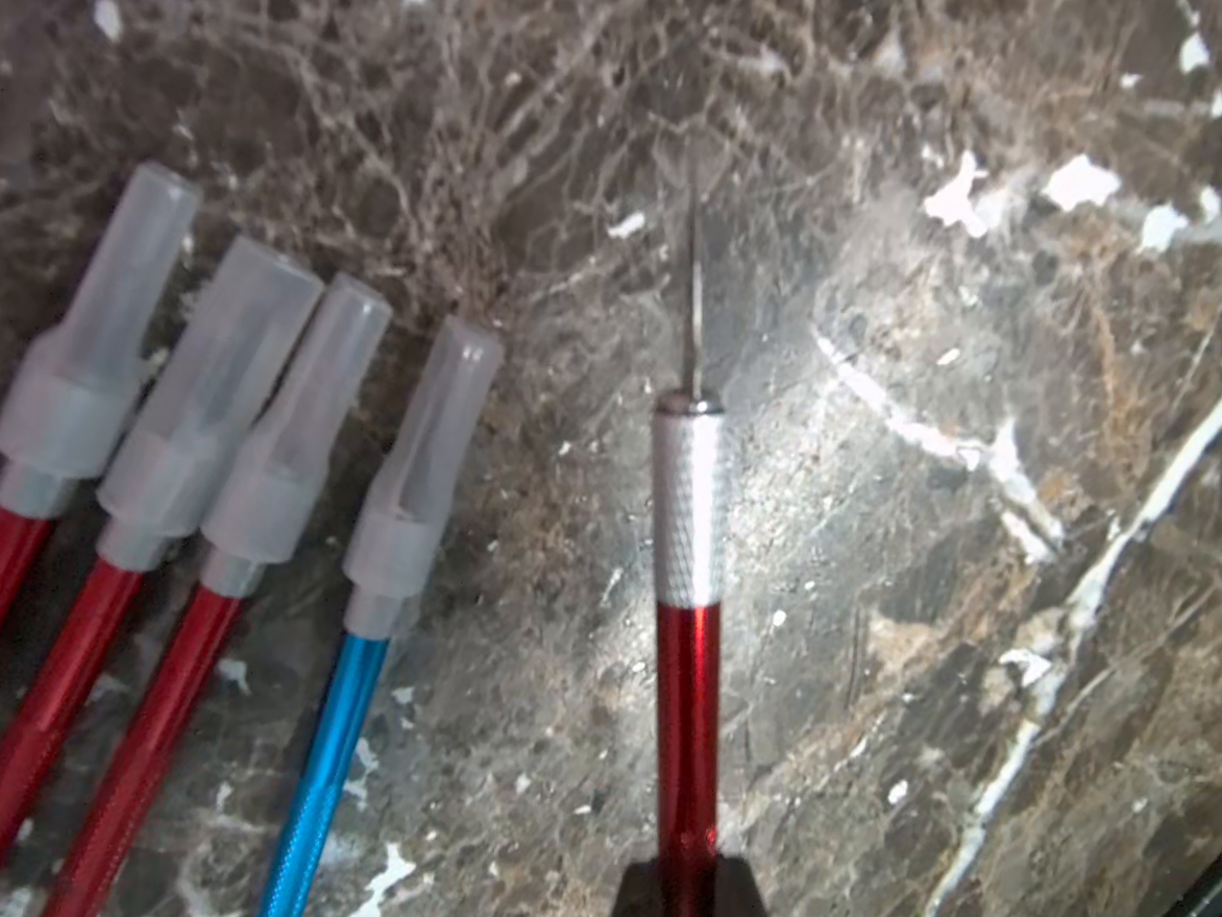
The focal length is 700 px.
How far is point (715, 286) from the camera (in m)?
0.118
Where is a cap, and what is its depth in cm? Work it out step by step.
Pixel: (404, 515)
Edges: (362, 637), (469, 323)
Span in pixels = √((469 - 362)² + (637 - 323)²) = 332 px
Actual span ≈ 4.9 cm
Depth = focal length · actual span / span in pixels = 700 · 4.9 / 332 = 10.3 cm
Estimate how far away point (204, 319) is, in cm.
9.7
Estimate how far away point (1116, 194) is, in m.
0.129
